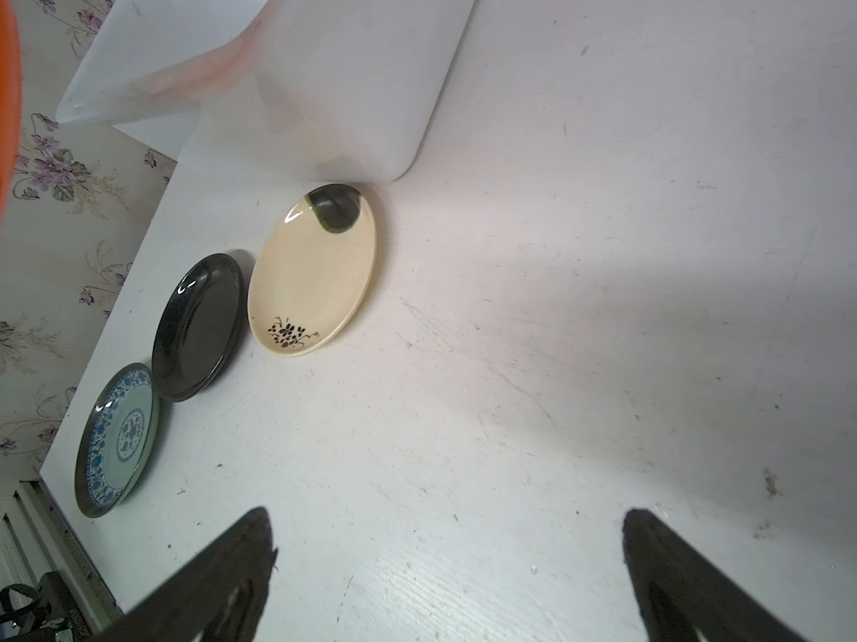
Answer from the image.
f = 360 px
Q1. Tell me the sideways distance I'd have to cover to line up with the black plate seen at (205, 311).
1) right 25.7 centimetres
2) left 25.7 centimetres
A1. 2)

Q2. Estimate how much forward motion is left before the fingertips come level with the small cream plate seen at (313, 268).
1) 25.8 centimetres
2) 12.2 centimetres
3) 5.8 centimetres
A2. 1)

Q3. Could you work out how far sideways the hand needs to shift to line up with the small cream plate seen at (313, 268)?
1) right 11.6 centimetres
2) left 11.6 centimetres
A3. 2)

